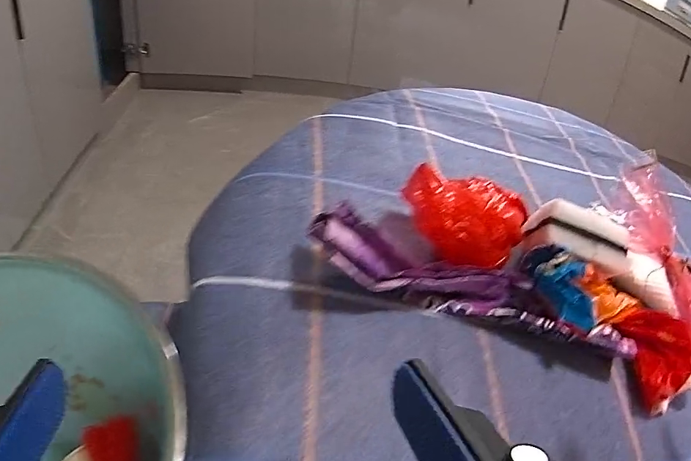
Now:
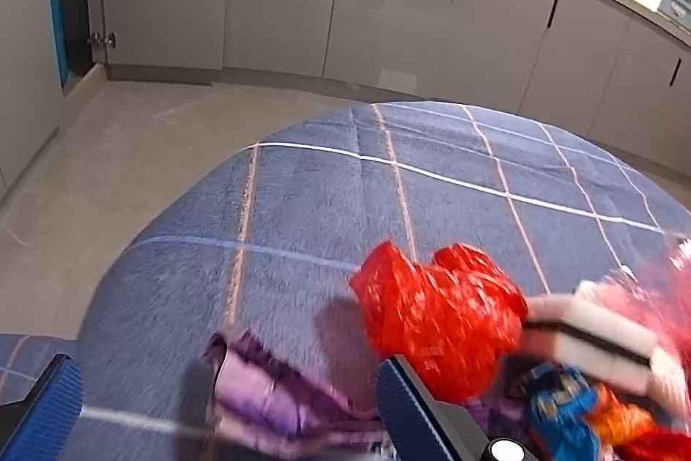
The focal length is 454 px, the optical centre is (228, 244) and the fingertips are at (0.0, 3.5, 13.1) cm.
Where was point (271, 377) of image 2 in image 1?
[360, 236]
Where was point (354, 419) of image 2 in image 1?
[416, 268]
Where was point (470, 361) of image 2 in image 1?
[488, 232]
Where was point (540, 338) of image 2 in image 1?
[538, 234]
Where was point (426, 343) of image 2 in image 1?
[456, 219]
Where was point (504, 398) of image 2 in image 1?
[517, 272]
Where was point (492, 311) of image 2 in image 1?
[500, 203]
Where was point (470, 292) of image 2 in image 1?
[483, 191]
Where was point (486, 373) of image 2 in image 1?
[501, 248]
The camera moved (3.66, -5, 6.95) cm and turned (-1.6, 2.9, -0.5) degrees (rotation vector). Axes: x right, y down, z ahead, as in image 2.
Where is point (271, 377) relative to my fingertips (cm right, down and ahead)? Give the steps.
In image 1: (360, 236)
Lens distortion: small
Corrected for the turn = (360, 236) rotated by (1.6, -2.9, 0.5) degrees = (336, 225)
Shift in y = 225 − 377 = -152 px
Pixels from centre = 225 − 244 = -19 px
Depth = (focal length × move down − pixels from centre × move ahead) ÷ shift = (454 × (-5) − (-19) × 6.95) ÷ (-152) = (-2270 − (-132.05)) ÷ (-152) = -2137.95 ÷ (-152) = 14.1 cm
Right of the camera ≈ 1.4 cm
Down from the camera ≈ 4.3 cm
Offset = (right, down, depth) − fingertips = (1.4, 4.3, 14.1) − (0.0, 3.5, 13.1) = (1.4, 0.8, 1.0) cm
Between the fingers? maybe
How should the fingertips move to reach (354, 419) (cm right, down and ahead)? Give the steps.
In image 1: (416, 268)
Lens distortion: too large to triangulate
Depth ≈ 13.6 cm
Right of the camera ≈ 4.1 cm
Down from the camera ≈ 5.7 cm
Offset = (right, down, depth) − fingertips = (4.1, 5.7, 13.6) − (0.0, 3.5, 13.1) = (4.1, 2.2, 0.5) cm
Between the fingers? no
